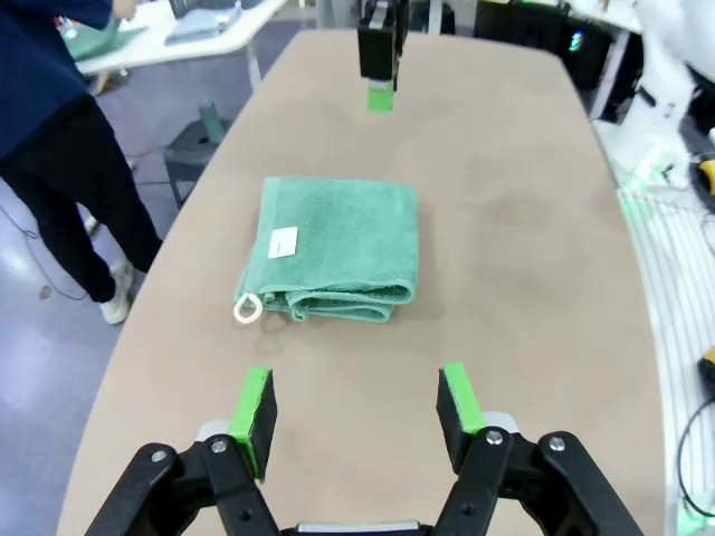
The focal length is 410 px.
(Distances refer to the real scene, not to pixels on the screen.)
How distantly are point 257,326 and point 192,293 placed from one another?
9.2 cm

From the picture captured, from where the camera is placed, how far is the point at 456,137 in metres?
0.560

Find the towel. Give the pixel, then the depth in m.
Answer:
[336, 251], 0.408 m

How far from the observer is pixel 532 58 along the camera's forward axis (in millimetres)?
727

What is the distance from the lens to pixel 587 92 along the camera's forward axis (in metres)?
1.793

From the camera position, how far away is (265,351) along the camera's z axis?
0.386 metres

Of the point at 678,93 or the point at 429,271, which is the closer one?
the point at 429,271

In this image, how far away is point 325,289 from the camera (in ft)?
1.264

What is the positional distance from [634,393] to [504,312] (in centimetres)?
17.0

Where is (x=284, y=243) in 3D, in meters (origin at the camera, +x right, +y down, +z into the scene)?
(-0.075, -0.033, 0.420)

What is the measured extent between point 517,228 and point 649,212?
1.468ft

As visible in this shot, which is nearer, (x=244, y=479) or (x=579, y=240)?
(x=244, y=479)

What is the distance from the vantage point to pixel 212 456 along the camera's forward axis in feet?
0.296

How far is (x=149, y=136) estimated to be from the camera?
2112mm

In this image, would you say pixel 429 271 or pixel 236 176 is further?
pixel 236 176

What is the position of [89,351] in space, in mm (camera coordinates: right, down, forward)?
(-1053, 299, 1349)

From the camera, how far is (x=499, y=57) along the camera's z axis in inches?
28.41

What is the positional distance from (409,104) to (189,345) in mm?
489
